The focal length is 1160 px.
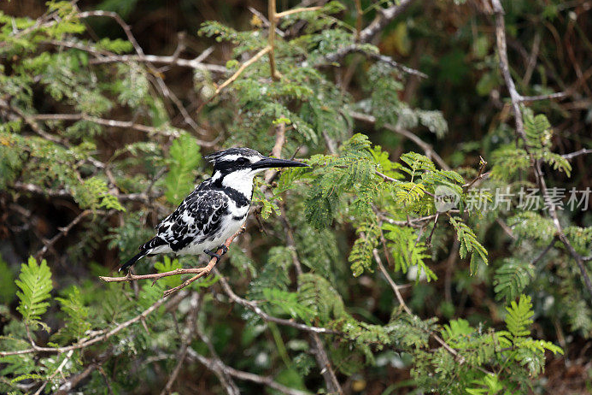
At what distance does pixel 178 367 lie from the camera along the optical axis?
5.68 metres

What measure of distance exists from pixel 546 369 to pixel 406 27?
2671mm

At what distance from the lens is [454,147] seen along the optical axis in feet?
27.6

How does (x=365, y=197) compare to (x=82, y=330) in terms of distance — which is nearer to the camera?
(x=365, y=197)

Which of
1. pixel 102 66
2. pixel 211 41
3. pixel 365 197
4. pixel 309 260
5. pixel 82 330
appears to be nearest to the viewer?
pixel 365 197

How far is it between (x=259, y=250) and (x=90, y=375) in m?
2.27

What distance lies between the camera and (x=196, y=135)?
8.64 meters

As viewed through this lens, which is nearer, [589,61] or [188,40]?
[589,61]

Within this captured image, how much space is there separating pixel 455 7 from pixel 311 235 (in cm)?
339

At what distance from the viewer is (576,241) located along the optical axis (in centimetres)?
525

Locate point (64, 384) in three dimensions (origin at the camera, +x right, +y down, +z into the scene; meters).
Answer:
(-1.04, 0.83, 5.19)

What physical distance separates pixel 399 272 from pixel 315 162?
12.8 feet

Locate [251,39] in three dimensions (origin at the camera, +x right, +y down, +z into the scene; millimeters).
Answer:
(-220, -780, 5753)

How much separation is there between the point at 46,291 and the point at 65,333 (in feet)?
1.38

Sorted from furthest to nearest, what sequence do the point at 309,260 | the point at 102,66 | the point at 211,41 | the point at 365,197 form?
the point at 211,41 > the point at 102,66 > the point at 309,260 > the point at 365,197

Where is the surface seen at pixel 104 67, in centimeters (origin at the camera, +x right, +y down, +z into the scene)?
(-121, -82, 736)

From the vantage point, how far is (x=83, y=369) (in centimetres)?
517

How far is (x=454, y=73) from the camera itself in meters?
7.92

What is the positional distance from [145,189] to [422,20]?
9.64ft

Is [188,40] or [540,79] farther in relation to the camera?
[188,40]

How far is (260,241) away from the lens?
7958mm

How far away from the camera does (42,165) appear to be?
5.60 m

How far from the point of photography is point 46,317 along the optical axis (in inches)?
303
